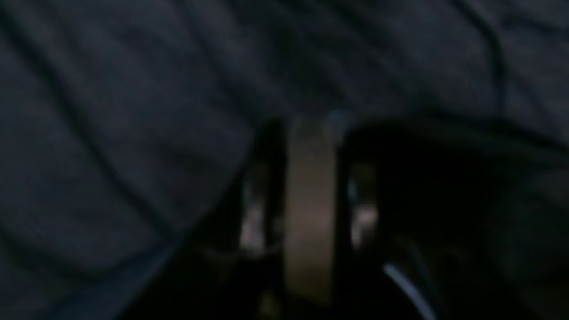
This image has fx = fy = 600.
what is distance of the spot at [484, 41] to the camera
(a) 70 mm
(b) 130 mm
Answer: (b) 130 mm
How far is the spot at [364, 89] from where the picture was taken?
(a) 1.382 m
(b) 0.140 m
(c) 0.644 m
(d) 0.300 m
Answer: (b) 0.140 m
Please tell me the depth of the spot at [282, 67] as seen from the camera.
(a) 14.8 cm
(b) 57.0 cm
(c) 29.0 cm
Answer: (a) 14.8 cm
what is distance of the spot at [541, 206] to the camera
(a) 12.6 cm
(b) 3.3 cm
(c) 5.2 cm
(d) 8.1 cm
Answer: (a) 12.6 cm
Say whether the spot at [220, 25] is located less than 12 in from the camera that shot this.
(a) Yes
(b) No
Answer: (a) Yes
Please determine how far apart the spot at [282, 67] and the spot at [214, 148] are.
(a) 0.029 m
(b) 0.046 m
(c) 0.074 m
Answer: (a) 0.029 m
